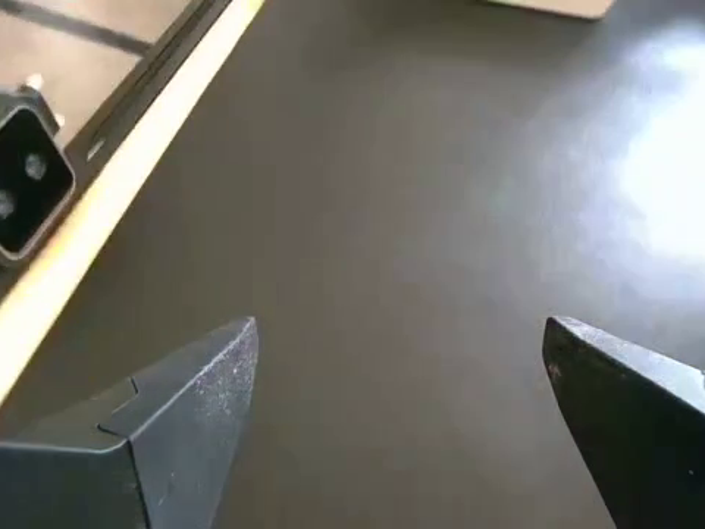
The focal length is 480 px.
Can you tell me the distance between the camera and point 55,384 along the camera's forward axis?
174 millimetres

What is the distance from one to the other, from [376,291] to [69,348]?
0.402ft

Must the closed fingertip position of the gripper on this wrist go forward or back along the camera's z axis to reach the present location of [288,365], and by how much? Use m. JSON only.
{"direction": "forward", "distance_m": 0.081}

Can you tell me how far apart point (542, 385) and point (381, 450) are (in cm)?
7.5

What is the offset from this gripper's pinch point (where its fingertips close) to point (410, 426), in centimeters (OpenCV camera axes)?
(0.8, 4.4, 7.5)

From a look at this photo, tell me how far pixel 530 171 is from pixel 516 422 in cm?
14.0

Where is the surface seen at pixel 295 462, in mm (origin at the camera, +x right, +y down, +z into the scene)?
(-20, 71, 171)

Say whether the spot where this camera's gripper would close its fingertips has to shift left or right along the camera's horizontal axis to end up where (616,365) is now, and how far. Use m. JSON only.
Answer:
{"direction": "right", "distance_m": 0.030}

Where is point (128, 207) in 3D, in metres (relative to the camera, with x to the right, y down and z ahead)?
(-0.101, -0.025, 0.218)

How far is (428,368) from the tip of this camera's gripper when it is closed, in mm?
93

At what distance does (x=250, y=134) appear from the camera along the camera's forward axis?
9.86 inches

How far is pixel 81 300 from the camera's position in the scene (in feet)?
0.628

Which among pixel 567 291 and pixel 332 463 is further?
pixel 567 291

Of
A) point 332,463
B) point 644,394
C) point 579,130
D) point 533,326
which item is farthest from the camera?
point 579,130

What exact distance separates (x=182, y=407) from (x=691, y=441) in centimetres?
7.3

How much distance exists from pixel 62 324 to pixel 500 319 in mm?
178

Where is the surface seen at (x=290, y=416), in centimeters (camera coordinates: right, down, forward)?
(-2.3, 5.7, 17.9)

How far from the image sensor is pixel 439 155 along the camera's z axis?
0.847ft

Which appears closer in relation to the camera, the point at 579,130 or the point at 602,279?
the point at 602,279

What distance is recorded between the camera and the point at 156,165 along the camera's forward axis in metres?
0.233

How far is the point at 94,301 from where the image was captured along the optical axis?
192 mm

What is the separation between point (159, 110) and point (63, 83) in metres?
0.050

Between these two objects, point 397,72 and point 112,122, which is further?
point 397,72

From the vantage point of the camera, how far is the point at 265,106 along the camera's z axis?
26.2 cm

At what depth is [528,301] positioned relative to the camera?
8.48 inches

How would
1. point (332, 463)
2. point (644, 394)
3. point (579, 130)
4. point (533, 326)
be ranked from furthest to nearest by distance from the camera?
point (579, 130) → point (533, 326) → point (332, 463) → point (644, 394)

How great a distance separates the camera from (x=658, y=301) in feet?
0.731
